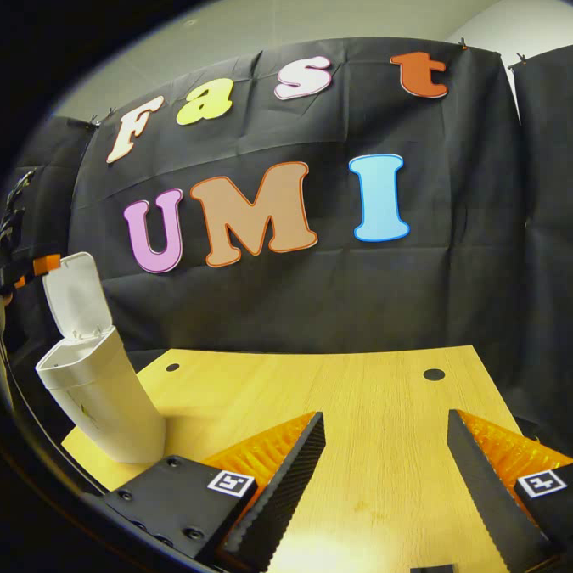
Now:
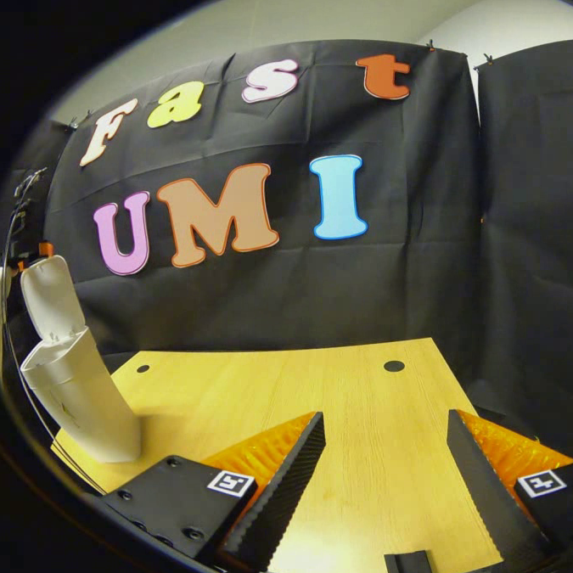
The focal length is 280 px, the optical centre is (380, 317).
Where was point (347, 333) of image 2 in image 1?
[386, 337]
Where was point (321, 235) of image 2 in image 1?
[361, 237]
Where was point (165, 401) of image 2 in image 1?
[193, 402]
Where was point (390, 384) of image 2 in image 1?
[429, 393]
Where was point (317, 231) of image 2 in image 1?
[358, 232]
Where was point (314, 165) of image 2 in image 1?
[354, 164]
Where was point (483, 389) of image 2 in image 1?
[518, 398]
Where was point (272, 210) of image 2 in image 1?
[310, 210]
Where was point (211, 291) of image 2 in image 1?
[247, 291]
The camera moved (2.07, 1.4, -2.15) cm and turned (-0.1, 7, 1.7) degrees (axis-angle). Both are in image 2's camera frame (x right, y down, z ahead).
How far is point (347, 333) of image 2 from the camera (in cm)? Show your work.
Match in image 1: (386, 337)
Lens distortion: small
Without the rotation = (386, 337) rotated by (0.1, -7, -1.7) degrees = (352, 337)
Parallax in x = 352 - 347 = 5 px, too small to triangulate
Estimated depth ≈ 94.7 cm
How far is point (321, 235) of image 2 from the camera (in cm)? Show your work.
Match in image 1: (361, 237)
Lens distortion: too large to triangulate
Estimated depth ≈ 81.6 cm
